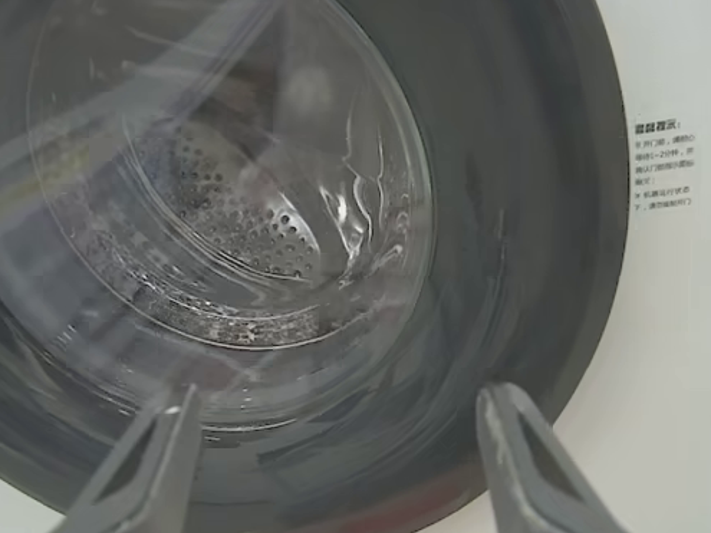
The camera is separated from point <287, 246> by 48.8 cm.
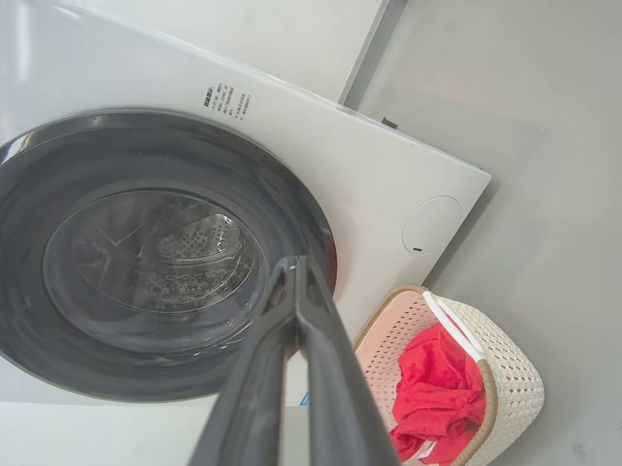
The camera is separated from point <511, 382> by 36.7 cm.
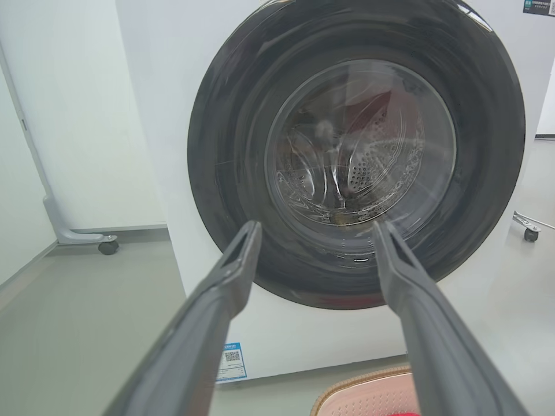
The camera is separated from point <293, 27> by 32.0 cm.
